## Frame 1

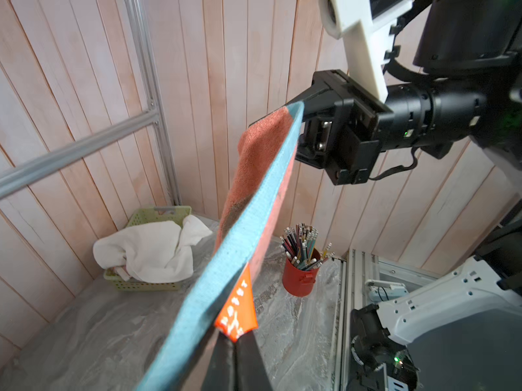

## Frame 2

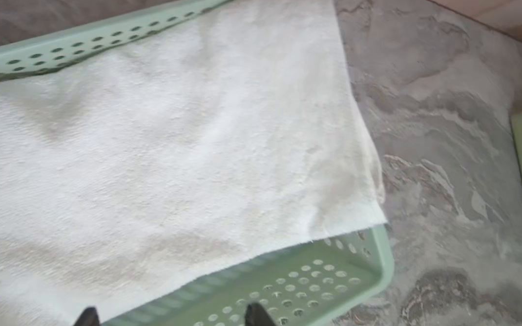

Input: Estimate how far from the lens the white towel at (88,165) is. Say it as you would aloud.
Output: twenty-two centimetres
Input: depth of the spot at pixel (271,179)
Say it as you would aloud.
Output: twenty-eight centimetres
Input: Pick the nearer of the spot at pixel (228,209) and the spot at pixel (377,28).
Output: the spot at pixel (228,209)
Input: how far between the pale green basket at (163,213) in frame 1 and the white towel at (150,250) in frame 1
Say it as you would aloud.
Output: twenty-one centimetres
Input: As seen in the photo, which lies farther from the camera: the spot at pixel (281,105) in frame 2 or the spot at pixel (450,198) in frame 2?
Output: the spot at pixel (450,198) in frame 2
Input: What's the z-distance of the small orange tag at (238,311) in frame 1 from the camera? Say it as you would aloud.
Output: eight centimetres
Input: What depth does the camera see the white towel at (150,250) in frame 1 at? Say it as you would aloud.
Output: sixty-one centimetres
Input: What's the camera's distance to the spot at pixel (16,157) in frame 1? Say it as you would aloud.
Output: forty-two centimetres
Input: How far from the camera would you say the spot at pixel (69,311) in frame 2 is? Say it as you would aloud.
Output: twenty-one centimetres
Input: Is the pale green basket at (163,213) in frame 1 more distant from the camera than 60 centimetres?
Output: yes
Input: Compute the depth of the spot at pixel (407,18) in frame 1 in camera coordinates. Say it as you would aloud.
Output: twenty centimetres
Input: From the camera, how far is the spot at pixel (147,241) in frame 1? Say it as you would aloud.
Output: sixty-two centimetres
